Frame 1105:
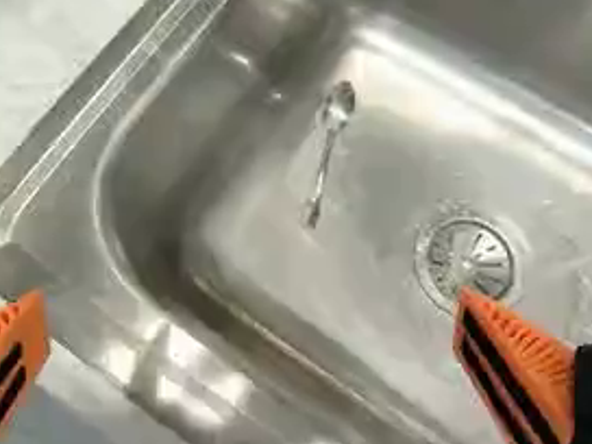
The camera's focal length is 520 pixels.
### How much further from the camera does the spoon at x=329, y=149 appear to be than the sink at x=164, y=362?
roughly 24.9 cm

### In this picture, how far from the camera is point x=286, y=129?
roughly 52.3 cm

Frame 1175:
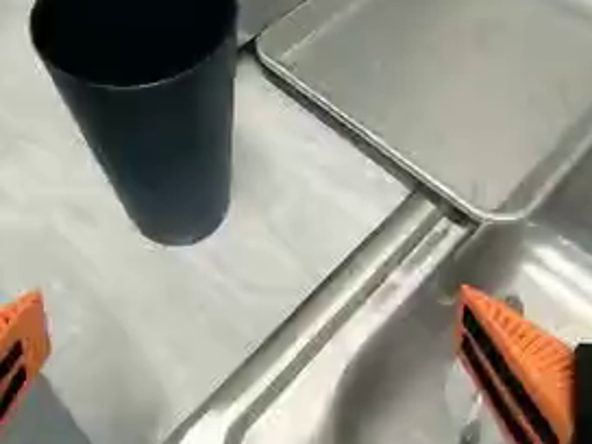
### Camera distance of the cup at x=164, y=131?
roughly 22.0 cm

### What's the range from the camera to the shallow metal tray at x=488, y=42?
roughly 43.9 cm

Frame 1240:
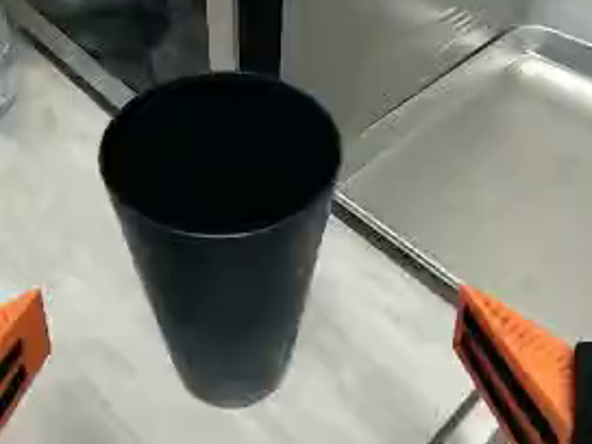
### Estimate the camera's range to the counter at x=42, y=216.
roughly 36.3 cm

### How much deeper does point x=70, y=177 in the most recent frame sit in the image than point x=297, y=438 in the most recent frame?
roughly 10.4 cm

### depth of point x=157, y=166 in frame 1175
roughly 24.6 cm

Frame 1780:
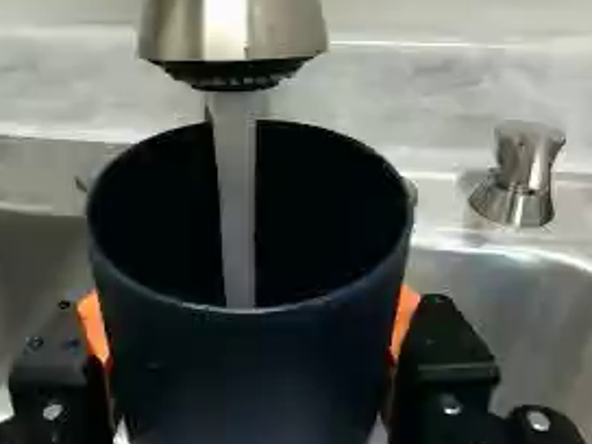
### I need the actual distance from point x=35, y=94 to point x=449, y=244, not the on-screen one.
roughly 37.3 cm

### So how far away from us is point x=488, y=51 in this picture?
roughly 39.4 cm

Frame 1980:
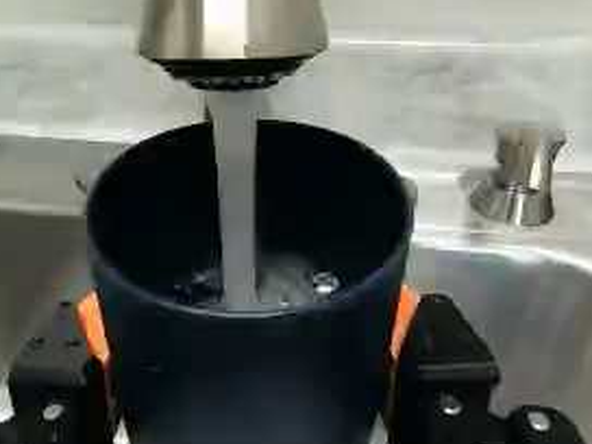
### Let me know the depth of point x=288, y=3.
roughly 12.3 cm

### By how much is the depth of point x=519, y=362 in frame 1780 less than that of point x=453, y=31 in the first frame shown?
16.5 cm

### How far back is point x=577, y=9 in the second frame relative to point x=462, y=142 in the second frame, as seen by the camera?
roughly 7.0 cm

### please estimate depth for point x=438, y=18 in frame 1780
roughly 40.7 cm

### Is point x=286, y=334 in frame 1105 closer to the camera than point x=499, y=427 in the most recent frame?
no

